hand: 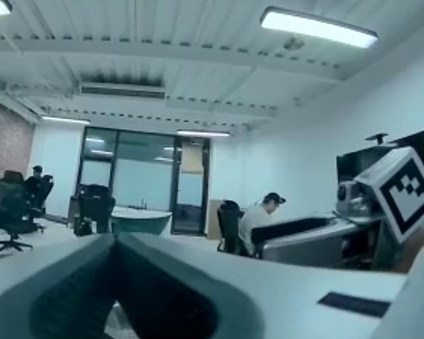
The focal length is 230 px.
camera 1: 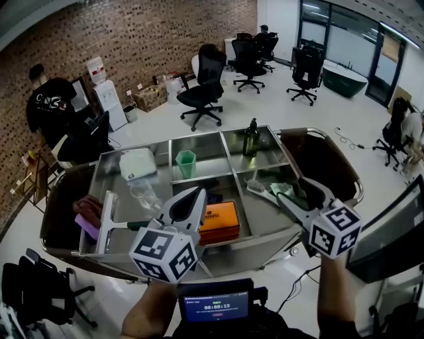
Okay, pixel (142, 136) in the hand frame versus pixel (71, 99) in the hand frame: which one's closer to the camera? Pixel (71, 99) in the hand frame.
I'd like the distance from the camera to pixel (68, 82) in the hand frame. 3.74 m.
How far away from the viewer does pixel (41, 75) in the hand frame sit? 3.34 m.
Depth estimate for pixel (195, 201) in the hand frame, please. 5.31 m.
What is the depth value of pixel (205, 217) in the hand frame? 5.40 m.
